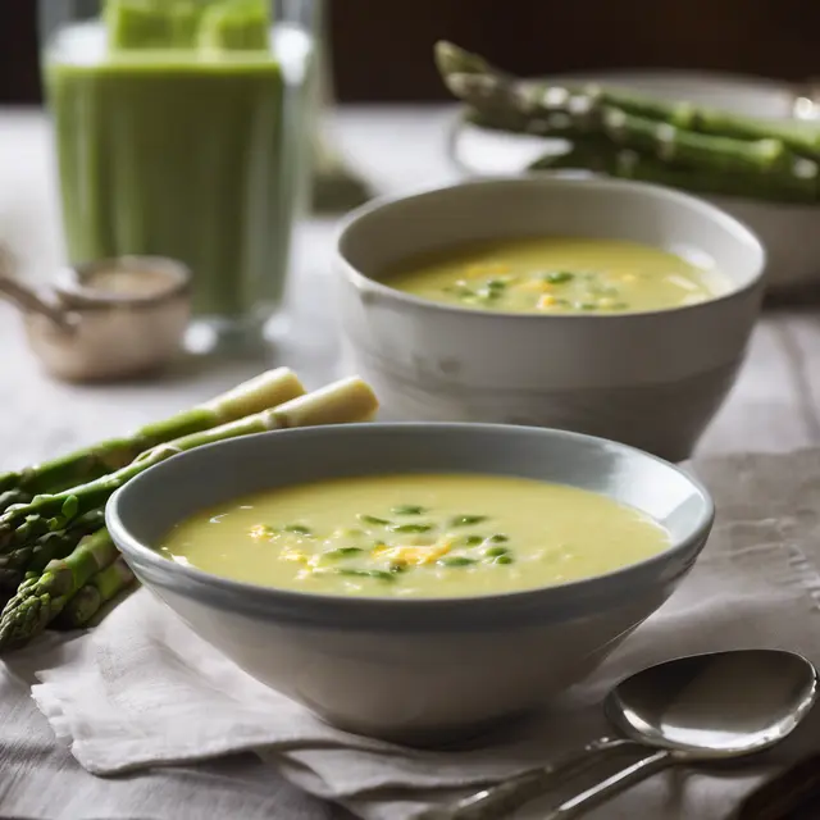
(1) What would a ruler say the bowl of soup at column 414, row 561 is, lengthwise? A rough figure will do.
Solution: ~16 cm
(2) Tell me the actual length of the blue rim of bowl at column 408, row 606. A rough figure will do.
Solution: ~15 cm
